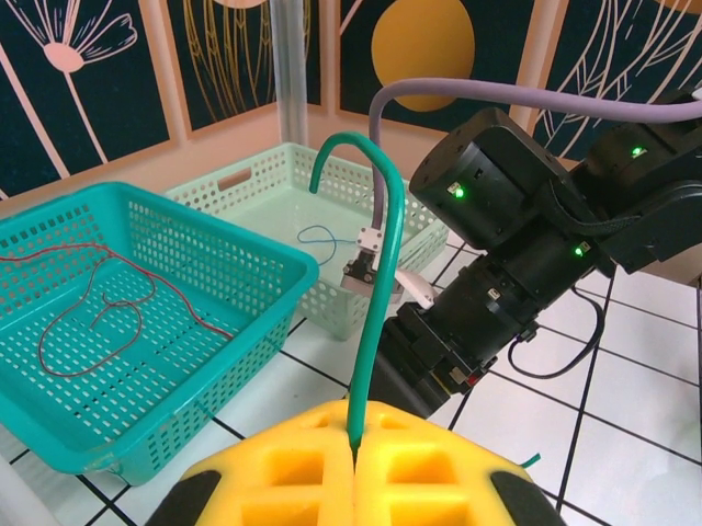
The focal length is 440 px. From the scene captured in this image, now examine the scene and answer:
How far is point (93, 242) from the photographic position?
551 millimetres

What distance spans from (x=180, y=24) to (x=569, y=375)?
679 millimetres

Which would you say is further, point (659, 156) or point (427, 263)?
point (427, 263)

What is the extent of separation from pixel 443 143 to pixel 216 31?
1.797 ft

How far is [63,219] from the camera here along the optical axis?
0.518m

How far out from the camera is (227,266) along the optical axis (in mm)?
491

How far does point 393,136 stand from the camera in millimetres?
781

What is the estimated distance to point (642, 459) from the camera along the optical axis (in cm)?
37.8

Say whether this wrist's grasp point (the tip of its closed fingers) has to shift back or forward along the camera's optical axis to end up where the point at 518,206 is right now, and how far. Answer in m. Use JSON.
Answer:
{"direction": "forward", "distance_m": 0.159}

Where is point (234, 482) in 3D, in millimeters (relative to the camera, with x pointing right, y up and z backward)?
(-16, -31, -61)

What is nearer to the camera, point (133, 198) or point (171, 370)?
point (171, 370)

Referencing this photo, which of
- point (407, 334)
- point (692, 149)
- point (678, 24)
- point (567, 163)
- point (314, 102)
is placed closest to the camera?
point (692, 149)

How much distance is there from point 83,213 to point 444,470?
1.928ft

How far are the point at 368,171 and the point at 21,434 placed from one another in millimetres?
520

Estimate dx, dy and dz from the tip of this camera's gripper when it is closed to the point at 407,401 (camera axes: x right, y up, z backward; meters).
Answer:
(0.035, -0.051, -0.178)

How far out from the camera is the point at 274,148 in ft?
2.354

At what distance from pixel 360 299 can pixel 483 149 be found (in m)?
0.244

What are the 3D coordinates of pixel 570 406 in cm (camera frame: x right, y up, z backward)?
(21.7, -13.8, -42.2)

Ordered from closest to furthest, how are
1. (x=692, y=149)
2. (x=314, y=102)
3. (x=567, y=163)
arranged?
1. (x=692, y=149)
2. (x=567, y=163)
3. (x=314, y=102)

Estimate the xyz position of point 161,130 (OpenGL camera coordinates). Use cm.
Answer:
(-28.1, 20.2, -64.7)

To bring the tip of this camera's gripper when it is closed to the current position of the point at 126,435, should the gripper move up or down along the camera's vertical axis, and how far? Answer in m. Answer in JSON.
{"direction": "down", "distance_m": 0.074}

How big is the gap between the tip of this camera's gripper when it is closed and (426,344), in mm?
186

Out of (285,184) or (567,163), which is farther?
(285,184)

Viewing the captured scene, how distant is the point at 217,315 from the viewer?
20.02 inches

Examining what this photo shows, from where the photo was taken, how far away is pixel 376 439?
0.241 feet

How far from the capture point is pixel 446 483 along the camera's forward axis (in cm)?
6.8

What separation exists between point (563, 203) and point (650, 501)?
279mm
